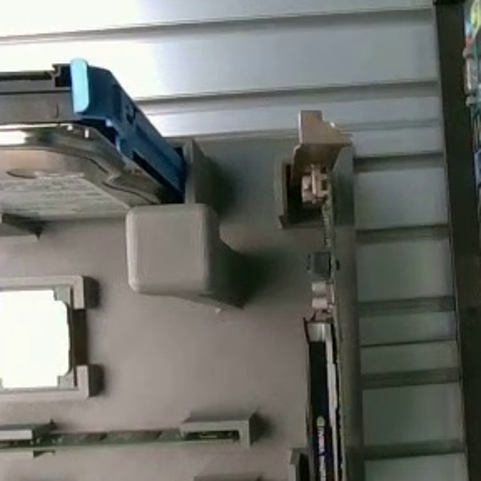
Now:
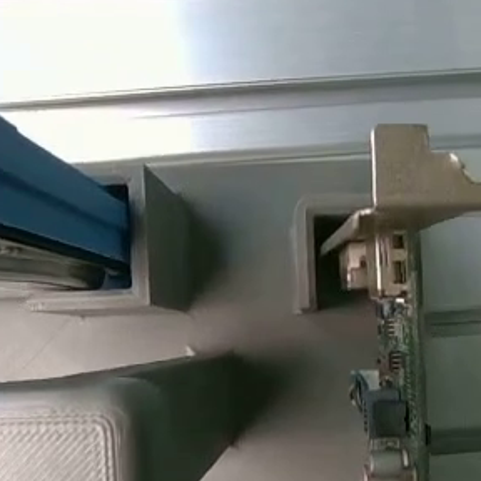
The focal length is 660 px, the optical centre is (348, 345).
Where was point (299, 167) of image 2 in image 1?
[280, 141]
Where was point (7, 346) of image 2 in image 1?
[104, 249]
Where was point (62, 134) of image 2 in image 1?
hidden
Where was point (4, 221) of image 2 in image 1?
[142, 154]
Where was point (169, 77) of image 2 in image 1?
[201, 87]
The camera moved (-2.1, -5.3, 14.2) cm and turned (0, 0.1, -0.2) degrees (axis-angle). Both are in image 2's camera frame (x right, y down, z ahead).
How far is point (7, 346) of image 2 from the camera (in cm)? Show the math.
Same point in image 1: (104, 249)
Lens distortion: small
Without the rotation = (104, 249) rotated by (0, -0.1, 0.2) degrees = (103, 248)
Shift in y = 248 - 346 = -98 px
Pixels from centre = 248 - 345 = -97 px
Depth = (focal length × move down - pixels from centre × move ahead) / shift = (660 × (-5.3) - (-97) × 14.2) / (-98) = (-3498 - (-1377.4)) / (-98) = -2120.6 / (-98) = 21.6 cm
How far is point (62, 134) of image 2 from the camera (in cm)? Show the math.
Same point in image 1: hidden, so can't triangulate
Depth by eye ≈ 21.9 cm
